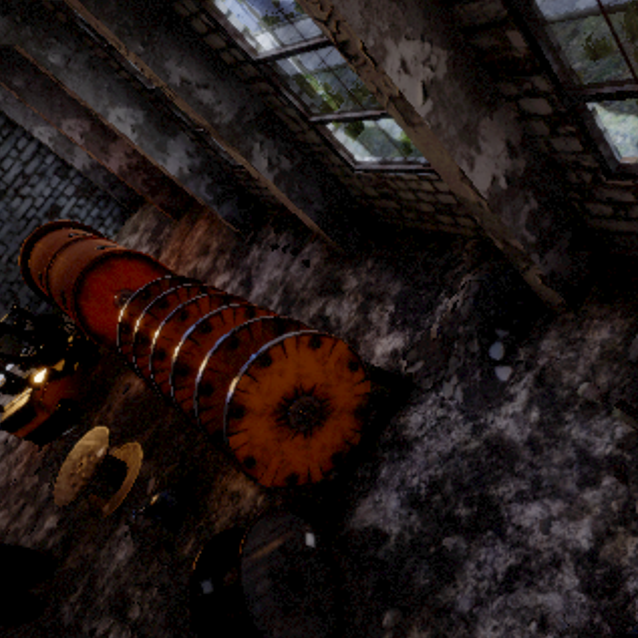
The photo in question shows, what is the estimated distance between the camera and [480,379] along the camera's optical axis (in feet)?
24.8

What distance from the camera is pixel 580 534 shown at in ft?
18.6

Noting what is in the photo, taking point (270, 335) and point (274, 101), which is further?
point (274, 101)

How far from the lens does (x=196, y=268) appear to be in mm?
15837

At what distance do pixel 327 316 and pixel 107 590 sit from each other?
567 cm

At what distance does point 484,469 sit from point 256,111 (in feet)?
19.6

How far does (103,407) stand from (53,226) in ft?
21.2

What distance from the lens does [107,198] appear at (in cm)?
2207

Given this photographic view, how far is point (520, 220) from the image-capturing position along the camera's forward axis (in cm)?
637

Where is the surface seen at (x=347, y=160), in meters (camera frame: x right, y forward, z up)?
(0.47, 9.63, 2.32)

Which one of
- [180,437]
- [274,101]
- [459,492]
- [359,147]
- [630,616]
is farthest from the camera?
[359,147]

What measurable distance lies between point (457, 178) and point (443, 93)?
0.81 m

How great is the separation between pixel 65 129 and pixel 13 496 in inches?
348

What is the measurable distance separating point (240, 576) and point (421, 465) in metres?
2.42

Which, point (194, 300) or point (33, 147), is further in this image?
point (33, 147)

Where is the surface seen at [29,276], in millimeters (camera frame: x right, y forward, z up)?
(-7865, 18838, 1096)

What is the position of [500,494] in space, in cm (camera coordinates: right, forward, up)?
(193, 652, -185)

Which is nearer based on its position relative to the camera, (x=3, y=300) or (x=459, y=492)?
(x=459, y=492)

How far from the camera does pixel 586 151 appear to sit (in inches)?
230

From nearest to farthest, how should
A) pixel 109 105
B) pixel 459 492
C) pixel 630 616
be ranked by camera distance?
pixel 630 616
pixel 459 492
pixel 109 105

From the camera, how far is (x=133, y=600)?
9956 mm

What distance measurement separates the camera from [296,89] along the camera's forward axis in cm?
914

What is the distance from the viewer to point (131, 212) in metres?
22.5
